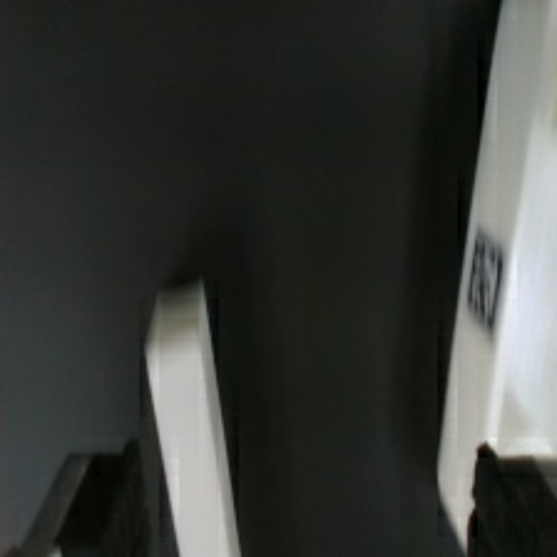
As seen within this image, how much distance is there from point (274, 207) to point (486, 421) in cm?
10.9

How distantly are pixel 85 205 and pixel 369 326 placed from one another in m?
0.130

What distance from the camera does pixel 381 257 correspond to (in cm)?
18.6

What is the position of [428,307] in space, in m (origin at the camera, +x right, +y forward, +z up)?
(0.072, 0.193, -0.009)

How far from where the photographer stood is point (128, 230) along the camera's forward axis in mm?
168

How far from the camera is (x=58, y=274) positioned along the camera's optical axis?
0.167 metres

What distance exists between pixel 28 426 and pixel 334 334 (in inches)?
5.47

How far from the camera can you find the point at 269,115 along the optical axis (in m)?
0.169

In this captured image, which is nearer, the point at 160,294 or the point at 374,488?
the point at 160,294

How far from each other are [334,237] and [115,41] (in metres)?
0.103

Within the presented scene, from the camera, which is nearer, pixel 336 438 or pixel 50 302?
pixel 50 302

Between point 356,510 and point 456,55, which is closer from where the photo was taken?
point 456,55

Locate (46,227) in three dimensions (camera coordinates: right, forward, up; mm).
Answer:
(-98, 163, 11)

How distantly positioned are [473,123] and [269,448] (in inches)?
5.07

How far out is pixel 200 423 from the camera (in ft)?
0.504

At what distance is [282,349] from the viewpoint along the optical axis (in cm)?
18.5

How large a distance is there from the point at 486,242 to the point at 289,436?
0.340 ft

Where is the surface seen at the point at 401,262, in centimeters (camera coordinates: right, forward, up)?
(5.7, 18.7, 0.3)

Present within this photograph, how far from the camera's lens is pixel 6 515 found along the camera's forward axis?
17.6cm

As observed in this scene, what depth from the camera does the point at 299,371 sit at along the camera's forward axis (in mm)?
188

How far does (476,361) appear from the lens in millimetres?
181
